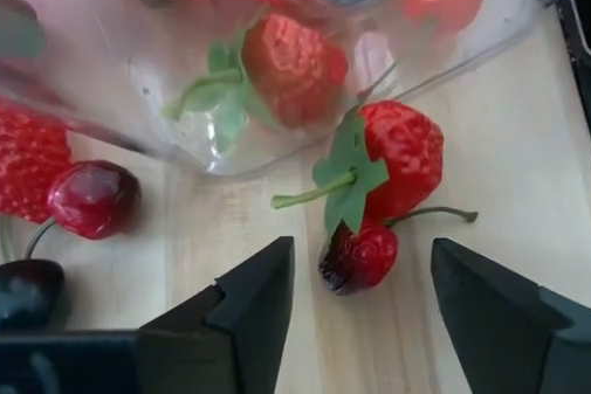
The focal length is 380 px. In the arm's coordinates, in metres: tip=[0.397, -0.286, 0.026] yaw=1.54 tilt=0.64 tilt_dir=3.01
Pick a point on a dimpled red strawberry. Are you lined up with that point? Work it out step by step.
Dimpled red strawberry: at (11, 147)
Going straight down, the gripper lands at: (364, 253)
Offset right in the image ≈ -0.094 m
Offset up in the image ≈ 0.024 m
Image right, in the arm's axes = (cos(yaw), sin(yaw)) = (cos(1.54), sin(1.54)) = (0.031, 1.000)
Image up, in the arm's axes = (-sin(yaw), cos(yaw)) = (-1.000, 0.031)
Move = offset right × image right + offset up × image up = -0.094 × (0.031, 1.000) + 0.024 × (-1.000, 0.031) = (-0.027, -0.093) m
Goal = tip + move = (0.397, -0.286) + (-0.027, -0.093) = (0.370, -0.379) m
Length of the move = √((-0.027)² + (-0.093)²) = 0.097 m
Lined up (within 0.02 m)? 0.097 ≥ 0.02, so no
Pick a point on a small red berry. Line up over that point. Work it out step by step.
Small red berry: at (96, 193)
Going straight down, the gripper lands at: (364, 253)
Offset right in the image ≈ -0.074 m
Offset up in the image ≈ 0.014 m
Image right, in the arm's axes = (cos(yaw), sin(yaw)) = (cos(1.54), sin(1.54)) = (0.031, 1.000)
Image up, in the arm's axes = (-sin(yaw), cos(yaw)) = (-1.000, 0.031)
Move = offset right × image right + offset up × image up = -0.074 × (0.031, 1.000) + 0.014 × (-1.000, 0.031) = (-0.016, -0.074) m
Goal = tip + move = (0.397, -0.286) + (-0.016, -0.074) = (0.381, -0.360) m
Length of the move = √((-0.016)² + (-0.074)²) = 0.076 m
Lined up before moving (within 0.02 m)? 0.076 ≥ 0.02, so no
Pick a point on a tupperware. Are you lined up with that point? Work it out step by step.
Tupperware: at (135, 70)
Going straight down, the gripper lands at: (364, 253)
Offset right in the image ≈ -0.077 m
Offset up in the image ≈ 0.062 m
Image right, in the arm's axes = (cos(yaw), sin(yaw)) = (cos(1.54), sin(1.54)) = (0.031, 1.000)
Image up, in the arm's axes = (-sin(yaw), cos(yaw)) = (-1.000, 0.031)
Move = offset right × image right + offset up × image up = -0.077 × (0.031, 1.000) + 0.062 × (-1.000, 0.031) = (-0.064, -0.075) m
Goal = tip + move = (0.397, -0.286) + (-0.064, -0.075) = (0.333, -0.361) m
Length of the move = √((-0.064)² + (-0.075)²) = 0.099 m
Lined up (within 0.02 m)? 0.099 ≥ 0.02, so no
